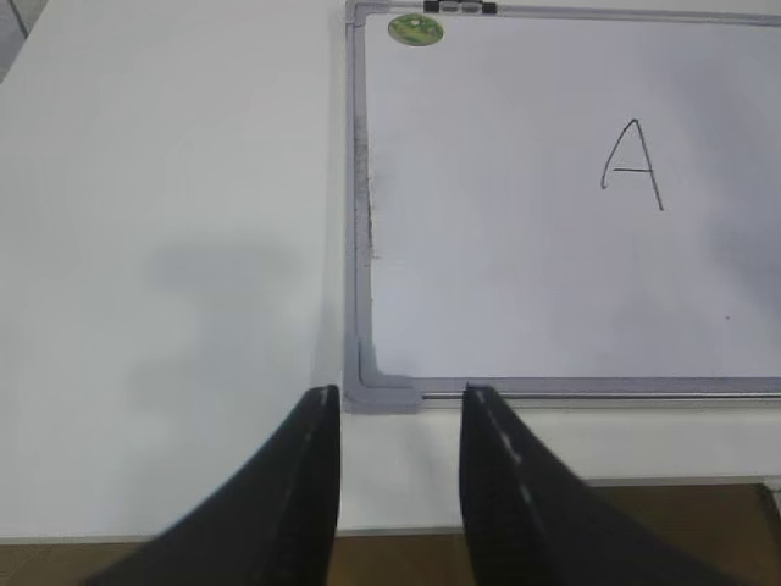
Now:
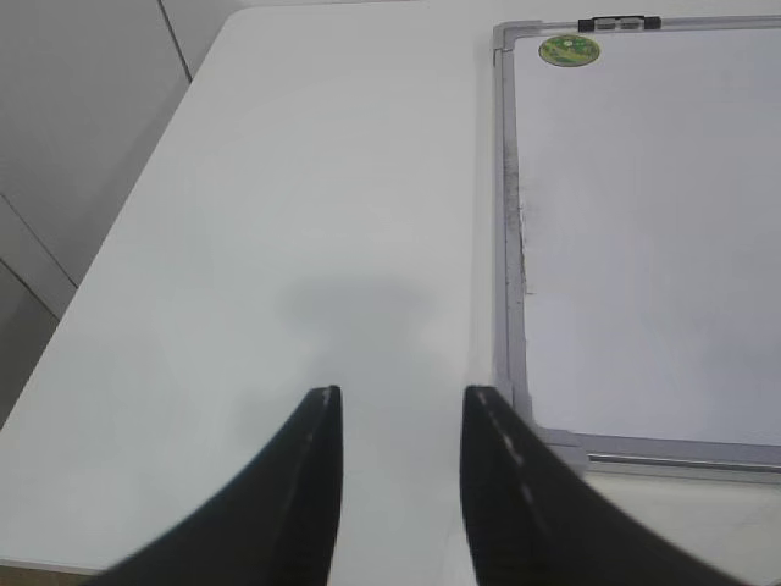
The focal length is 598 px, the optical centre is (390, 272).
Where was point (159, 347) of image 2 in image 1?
[2, 320]
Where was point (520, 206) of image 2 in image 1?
[369, 177]
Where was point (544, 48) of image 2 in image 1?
[393, 26]
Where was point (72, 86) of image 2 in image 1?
out of view
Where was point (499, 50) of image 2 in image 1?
[351, 25]
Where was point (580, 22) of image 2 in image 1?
[425, 3]
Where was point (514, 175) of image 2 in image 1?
[364, 147]
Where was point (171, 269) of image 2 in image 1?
[11, 239]
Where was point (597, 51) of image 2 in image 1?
[441, 32]
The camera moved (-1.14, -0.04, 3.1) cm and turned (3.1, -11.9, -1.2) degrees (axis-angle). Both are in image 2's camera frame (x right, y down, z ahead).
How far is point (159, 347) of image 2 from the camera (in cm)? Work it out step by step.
Same point in image 1: (2, 320)
Lens distortion: small
With the camera's turn undone = (2, 320) rotated by (-3.1, 11.9, 1.2) degrees = (157, 340)
Disparity in y = 340 - 347 = -7 px, too small to triangulate
Estimated depth ≈ 39.4 cm
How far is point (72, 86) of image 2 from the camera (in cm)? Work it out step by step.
Same point in image 1: out of view, so can't triangulate
Estimated depth ≈ 62.2 cm
